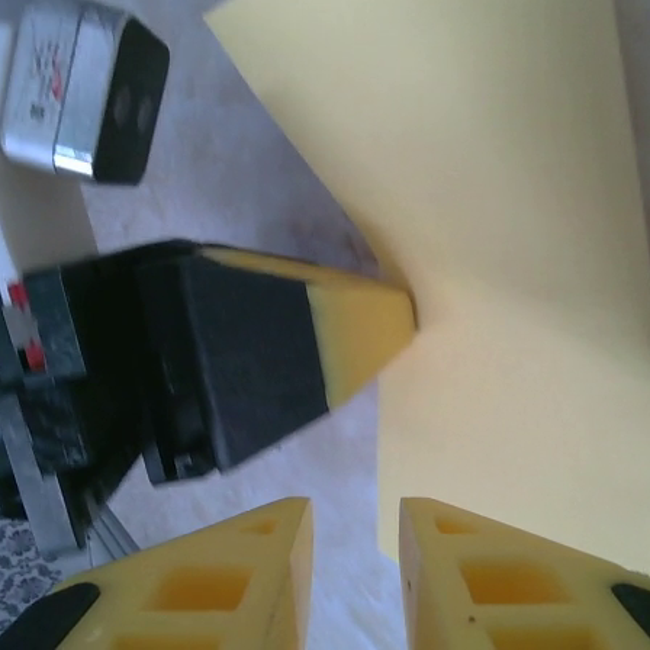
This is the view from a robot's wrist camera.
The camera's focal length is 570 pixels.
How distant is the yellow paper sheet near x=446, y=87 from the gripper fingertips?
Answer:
Around 0.115 meters
